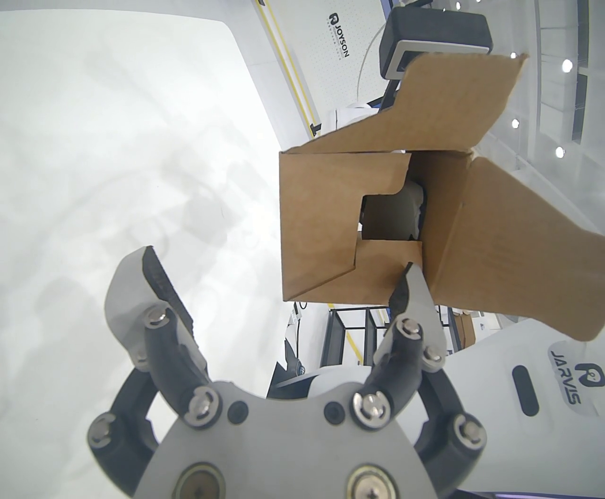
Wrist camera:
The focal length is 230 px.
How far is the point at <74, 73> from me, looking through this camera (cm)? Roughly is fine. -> Around 21 centimeters.
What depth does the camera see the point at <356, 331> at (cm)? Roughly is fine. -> The depth is 272 centimeters.
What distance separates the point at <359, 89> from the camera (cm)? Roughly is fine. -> Roughly 240 centimeters.
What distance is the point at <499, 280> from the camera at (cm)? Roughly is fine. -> Its depth is about 9 centimeters.
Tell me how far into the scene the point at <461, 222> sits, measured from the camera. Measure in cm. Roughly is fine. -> It's about 9 centimeters away.
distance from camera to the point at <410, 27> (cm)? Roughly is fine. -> Looks like 13 centimeters.
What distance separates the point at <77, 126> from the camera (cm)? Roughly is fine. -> The camera is 21 centimeters from the point at <77, 126>.
